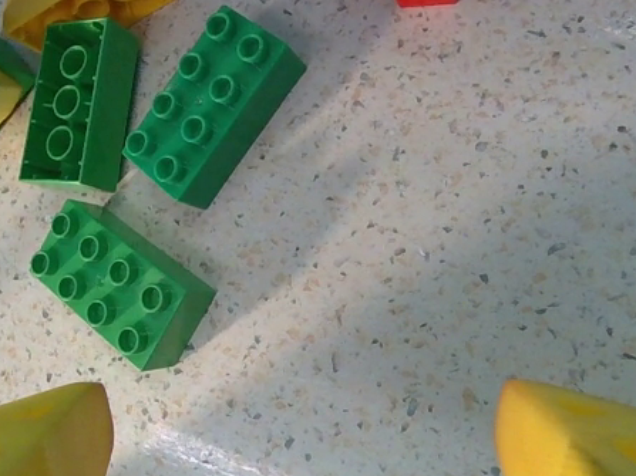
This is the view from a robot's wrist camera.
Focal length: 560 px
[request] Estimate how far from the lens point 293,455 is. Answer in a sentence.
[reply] From where the picture was taken, point 293,455 is about 7.1 inches away.
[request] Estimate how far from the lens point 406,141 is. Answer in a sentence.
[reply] From where the picture was taken, point 406,141 is about 7.0 inches away.
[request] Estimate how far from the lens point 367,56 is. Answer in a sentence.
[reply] From where the picture was taken, point 367,56 is about 7.3 inches away.
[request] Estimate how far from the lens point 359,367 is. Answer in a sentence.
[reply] From where the picture was taken, point 359,367 is about 6.9 inches away.
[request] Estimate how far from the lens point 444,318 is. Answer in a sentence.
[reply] From where the picture was taken, point 444,318 is about 6.6 inches away.
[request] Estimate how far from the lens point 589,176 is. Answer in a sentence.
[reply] From where the picture was taken, point 589,176 is about 6.3 inches away.
